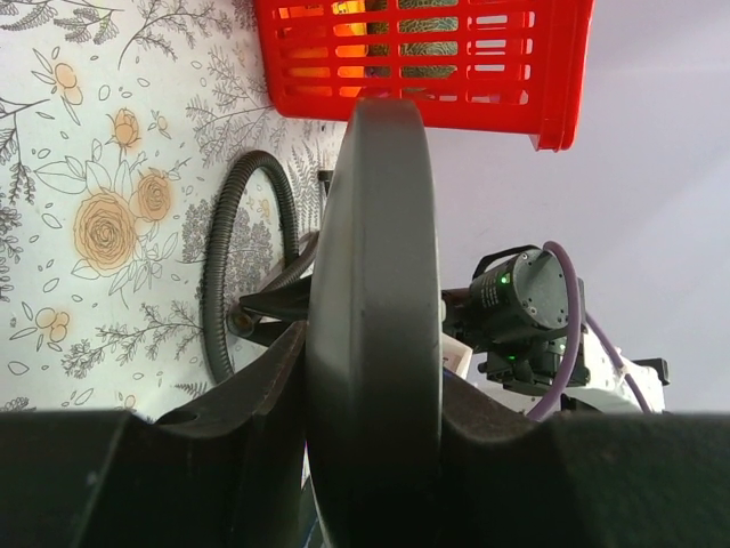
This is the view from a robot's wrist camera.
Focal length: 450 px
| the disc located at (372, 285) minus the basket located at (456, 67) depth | -243 millimeters |
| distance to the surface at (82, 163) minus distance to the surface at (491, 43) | -102 millimeters |
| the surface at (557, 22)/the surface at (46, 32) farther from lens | the surface at (557, 22) |
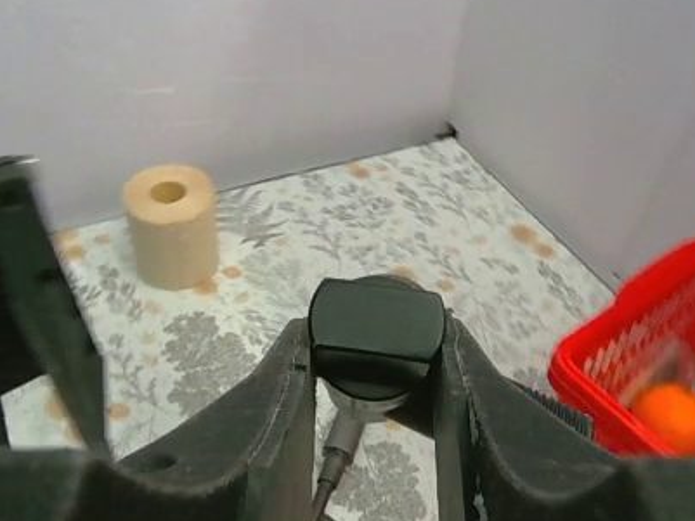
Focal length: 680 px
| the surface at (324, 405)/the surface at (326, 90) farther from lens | the surface at (326, 90) |
